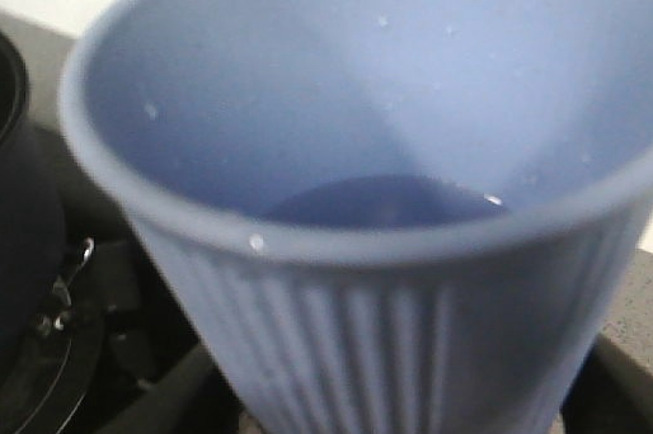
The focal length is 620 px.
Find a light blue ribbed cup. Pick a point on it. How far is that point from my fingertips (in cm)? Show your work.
Where the fingertips would meet: pixel (409, 378), depth ≈ 11.7 cm
Light blue ribbed cup: pixel (521, 65), depth ≈ 11.4 cm
Ahead = object depth - fingertip depth = 11.4 - 11.7 = -0.3 cm
Right of the fingertips ≈ 2.0 cm
Down from the fingertips ≈ -5.8 cm
Straight-line distance = √(ahead² + right² + down²) = √((-0.3)² + 2.0² + (-5.8)²) = 6.1 cm
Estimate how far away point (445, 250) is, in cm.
5.7
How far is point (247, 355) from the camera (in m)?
0.08
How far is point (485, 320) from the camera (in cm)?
6.5
